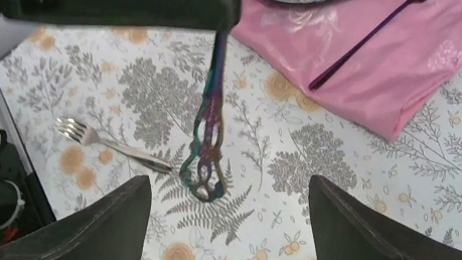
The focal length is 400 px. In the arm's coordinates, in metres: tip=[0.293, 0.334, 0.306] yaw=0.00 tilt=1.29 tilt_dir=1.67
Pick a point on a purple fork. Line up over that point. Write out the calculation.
Purple fork: at (382, 24)
Where the gripper would land: (320, 259)
Error right in the picture ~ 0.095 m
Error up in the picture ~ 0.256 m
Picture right, in the arm's axes = (cos(yaw), sin(yaw)) = (cos(0.00), sin(0.00)) = (1.000, 0.000)
Picture up, in the arm's axes = (-sin(yaw), cos(yaw)) = (0.000, 1.000)
Move = error right * picture right + error up * picture up = 0.095 * (1.000, 0.000) + 0.256 * (0.000, 1.000) = (0.095, 0.256) m
Target = tip + move = (0.293, 0.334) + (0.095, 0.256) = (0.388, 0.590) m
Distance to move = sqrt(0.095**2 + 0.256**2) = 0.273 m
Lined up to begin with (within 0.02 m)? 0.273 >= 0.02, so no
